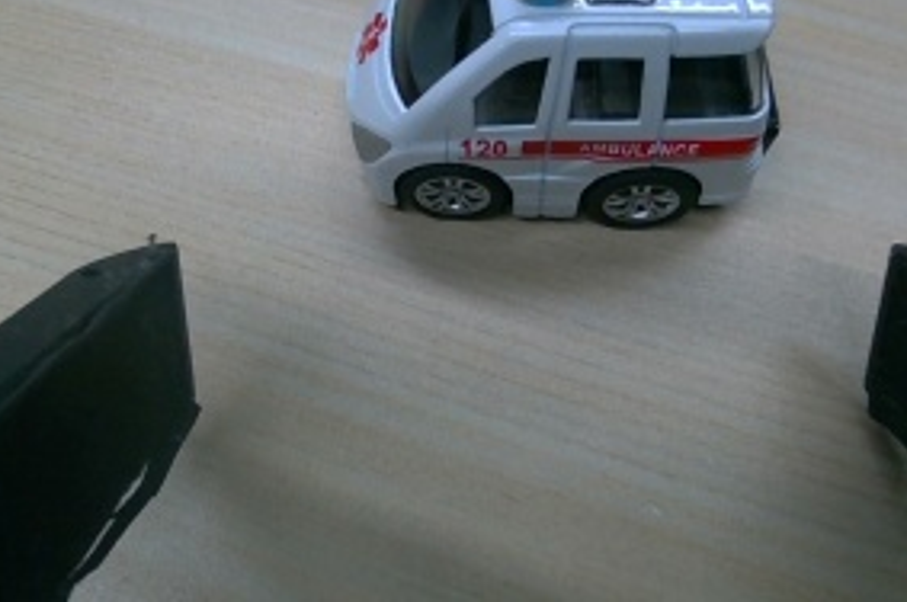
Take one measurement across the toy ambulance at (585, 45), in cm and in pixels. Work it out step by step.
Physical span ≈ 5.6 cm
Endpoints: (359, 34), (768, 55)
Span in the image = √((768 - 359)² + (55 - 34)²) = 410 px
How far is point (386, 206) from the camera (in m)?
0.116
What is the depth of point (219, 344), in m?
0.106
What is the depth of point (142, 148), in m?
0.123
